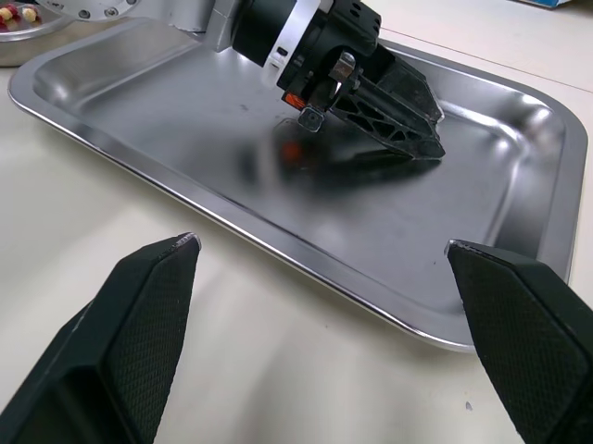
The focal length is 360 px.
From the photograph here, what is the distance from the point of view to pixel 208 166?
0.203 metres

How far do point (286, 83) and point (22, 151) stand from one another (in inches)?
6.04

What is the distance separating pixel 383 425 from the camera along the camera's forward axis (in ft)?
0.395

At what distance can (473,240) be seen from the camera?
0.179m

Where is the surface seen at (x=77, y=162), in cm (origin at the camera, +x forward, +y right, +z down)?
(19.8, -12.0, -3.6)

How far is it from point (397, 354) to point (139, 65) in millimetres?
264

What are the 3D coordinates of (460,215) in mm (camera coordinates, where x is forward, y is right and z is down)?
(190, 88, -6)

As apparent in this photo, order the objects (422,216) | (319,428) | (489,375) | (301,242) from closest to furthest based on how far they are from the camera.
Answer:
1. (489,375)
2. (319,428)
3. (301,242)
4. (422,216)

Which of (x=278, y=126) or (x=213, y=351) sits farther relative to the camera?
(x=278, y=126)

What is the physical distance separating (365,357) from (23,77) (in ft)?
0.795

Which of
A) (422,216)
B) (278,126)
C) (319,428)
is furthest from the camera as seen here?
(278,126)

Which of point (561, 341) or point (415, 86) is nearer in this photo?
point (561, 341)

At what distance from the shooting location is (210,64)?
0.282 m

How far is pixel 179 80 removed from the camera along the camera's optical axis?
0.865 ft

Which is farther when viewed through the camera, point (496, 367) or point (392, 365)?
point (392, 365)

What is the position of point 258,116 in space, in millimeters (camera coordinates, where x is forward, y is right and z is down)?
(240, -24, -74)

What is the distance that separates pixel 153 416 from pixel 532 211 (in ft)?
0.631

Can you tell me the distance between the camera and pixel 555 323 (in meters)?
0.062

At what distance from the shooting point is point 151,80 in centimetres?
26.1

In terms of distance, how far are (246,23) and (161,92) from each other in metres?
0.105

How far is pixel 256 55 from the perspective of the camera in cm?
18.7

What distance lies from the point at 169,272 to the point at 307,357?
0.075 metres

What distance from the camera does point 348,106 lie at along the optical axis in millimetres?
198
